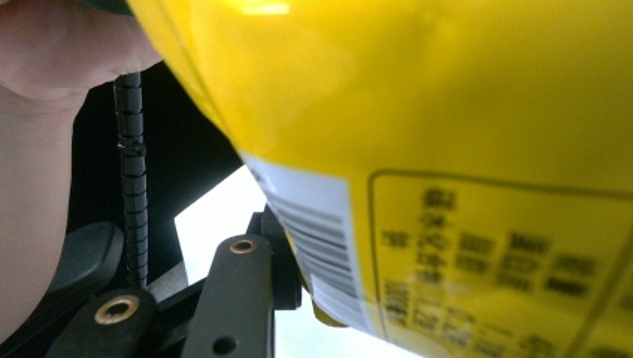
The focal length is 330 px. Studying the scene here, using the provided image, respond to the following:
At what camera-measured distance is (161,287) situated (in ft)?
4.433

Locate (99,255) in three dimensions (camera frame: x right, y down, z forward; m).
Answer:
(-0.157, 0.056, 0.233)

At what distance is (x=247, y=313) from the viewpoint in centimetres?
6.2

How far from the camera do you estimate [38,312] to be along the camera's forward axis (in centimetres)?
21.0

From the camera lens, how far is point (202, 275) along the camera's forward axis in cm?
32.2

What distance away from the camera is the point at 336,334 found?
8.42 inches

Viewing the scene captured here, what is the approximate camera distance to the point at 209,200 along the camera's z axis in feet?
1.347

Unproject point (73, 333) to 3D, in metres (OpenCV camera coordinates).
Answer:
(-0.044, 0.028, 0.058)

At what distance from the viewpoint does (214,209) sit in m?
0.391

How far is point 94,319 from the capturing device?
61 millimetres

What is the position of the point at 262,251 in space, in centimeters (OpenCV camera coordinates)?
(-1.3, 1.8, 8.1)

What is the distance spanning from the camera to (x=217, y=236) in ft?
1.157
